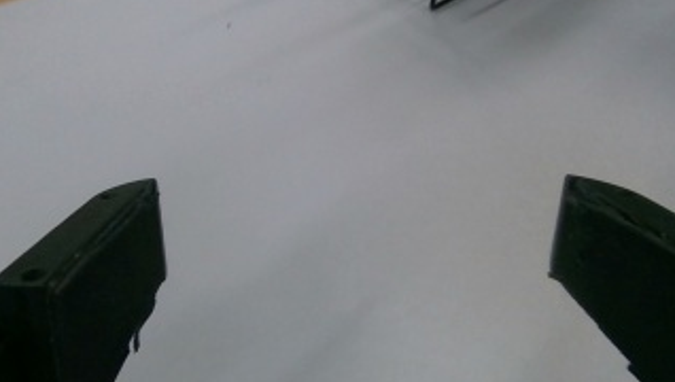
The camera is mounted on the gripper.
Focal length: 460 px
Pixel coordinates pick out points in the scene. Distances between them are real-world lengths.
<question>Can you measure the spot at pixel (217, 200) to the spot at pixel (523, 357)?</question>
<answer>I'd say 152 millimetres.</answer>
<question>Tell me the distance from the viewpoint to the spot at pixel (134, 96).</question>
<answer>It's roughly 264 millimetres from the lens.</answer>
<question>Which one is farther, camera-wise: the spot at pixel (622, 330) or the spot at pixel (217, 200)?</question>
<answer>The spot at pixel (217, 200), I'd say.</answer>
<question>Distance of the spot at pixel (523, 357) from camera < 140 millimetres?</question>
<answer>No</answer>
